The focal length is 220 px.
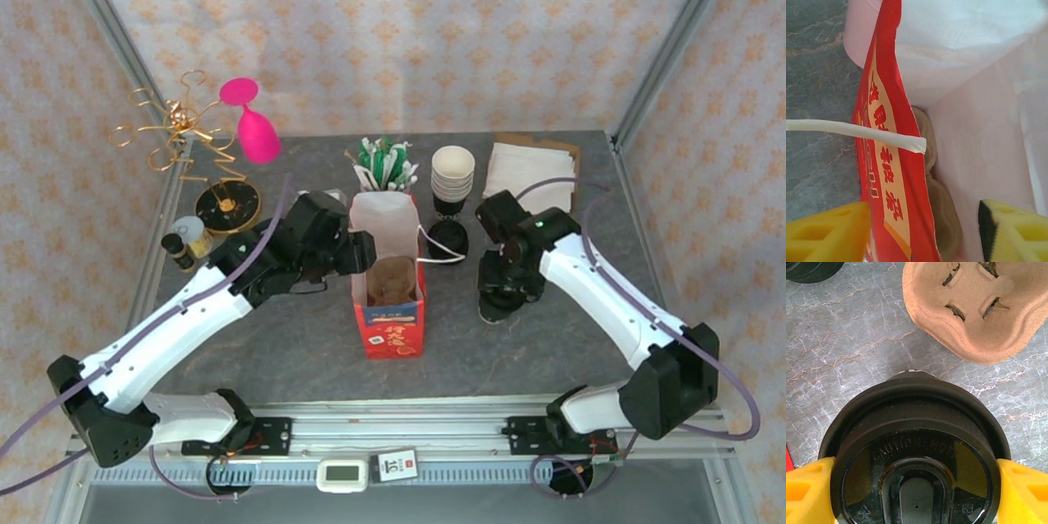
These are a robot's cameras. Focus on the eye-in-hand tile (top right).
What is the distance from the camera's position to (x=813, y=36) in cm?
33.3

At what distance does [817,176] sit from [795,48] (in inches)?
7.54

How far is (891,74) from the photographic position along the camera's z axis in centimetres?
8.6

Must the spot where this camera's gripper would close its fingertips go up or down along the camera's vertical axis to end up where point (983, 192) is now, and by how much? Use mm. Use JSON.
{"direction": "down", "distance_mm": 31}

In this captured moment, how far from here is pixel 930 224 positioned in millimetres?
78

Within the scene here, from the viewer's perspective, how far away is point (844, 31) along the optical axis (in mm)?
343

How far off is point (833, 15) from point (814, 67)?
97 mm

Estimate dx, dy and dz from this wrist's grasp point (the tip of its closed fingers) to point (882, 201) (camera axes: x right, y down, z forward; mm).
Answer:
(-21, 3, 23)

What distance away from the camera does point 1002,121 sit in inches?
7.64

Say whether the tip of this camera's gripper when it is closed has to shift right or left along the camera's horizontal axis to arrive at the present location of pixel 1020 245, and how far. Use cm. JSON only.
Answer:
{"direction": "right", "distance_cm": 2.5}

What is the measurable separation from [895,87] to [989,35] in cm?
9.2

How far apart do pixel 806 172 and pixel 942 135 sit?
7.63 inches

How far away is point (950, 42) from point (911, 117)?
0.087m

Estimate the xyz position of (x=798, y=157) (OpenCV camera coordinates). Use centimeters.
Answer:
(-16.3, 3.7, 29.7)

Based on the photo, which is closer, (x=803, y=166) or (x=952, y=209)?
(x=952, y=209)

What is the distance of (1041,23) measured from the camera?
133 millimetres

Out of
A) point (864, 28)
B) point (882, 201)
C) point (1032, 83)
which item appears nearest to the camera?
point (882, 201)

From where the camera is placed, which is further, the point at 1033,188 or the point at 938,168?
the point at 938,168

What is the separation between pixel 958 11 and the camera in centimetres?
11.9

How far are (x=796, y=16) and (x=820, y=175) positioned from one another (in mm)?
243

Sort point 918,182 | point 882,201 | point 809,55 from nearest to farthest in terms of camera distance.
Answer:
point 918,182
point 882,201
point 809,55

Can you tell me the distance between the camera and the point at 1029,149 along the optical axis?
16.6 cm

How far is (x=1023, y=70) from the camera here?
0.537 feet

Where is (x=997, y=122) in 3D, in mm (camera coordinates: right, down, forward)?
(75, -8, 199)

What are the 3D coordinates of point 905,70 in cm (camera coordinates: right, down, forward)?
(-1.0, -5.1, 18.2)

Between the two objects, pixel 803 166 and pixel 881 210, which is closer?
pixel 881 210

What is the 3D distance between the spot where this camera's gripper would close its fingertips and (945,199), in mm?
199
